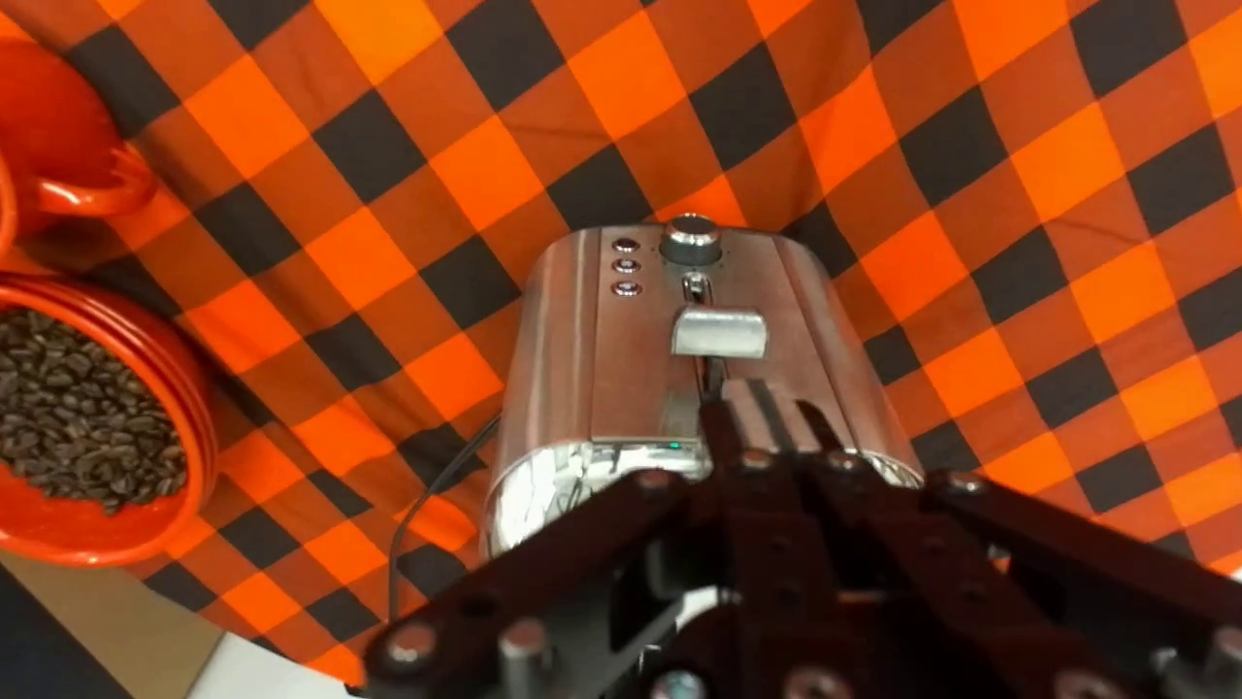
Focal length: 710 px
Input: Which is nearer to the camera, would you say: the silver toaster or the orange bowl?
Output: the silver toaster
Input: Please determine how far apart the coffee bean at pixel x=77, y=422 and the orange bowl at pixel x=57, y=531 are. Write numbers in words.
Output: sixty-eight millimetres
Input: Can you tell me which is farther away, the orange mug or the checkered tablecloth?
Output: the checkered tablecloth
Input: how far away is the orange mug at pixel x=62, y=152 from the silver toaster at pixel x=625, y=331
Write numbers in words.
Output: two hundred fifty millimetres
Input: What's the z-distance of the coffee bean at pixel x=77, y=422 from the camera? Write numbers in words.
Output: three hundred sixty-five millimetres
